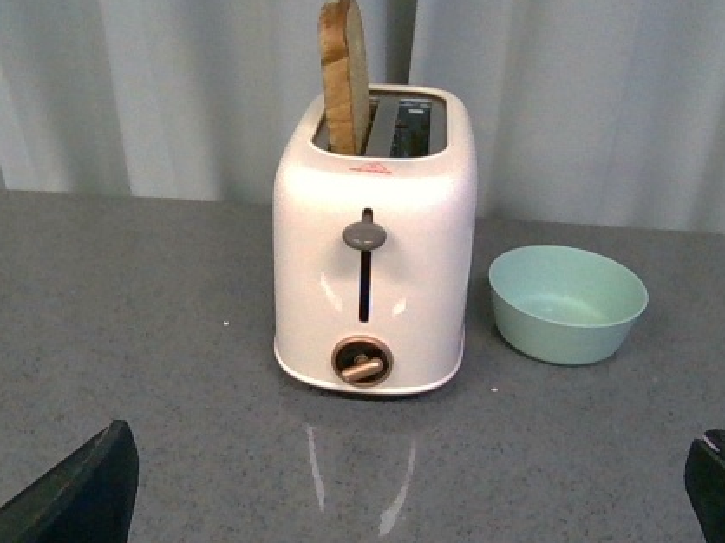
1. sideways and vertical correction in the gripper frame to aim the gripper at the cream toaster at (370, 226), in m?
Right: 0.006 m, then down: 0.085 m.
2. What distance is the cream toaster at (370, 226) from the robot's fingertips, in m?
~0.288 m.
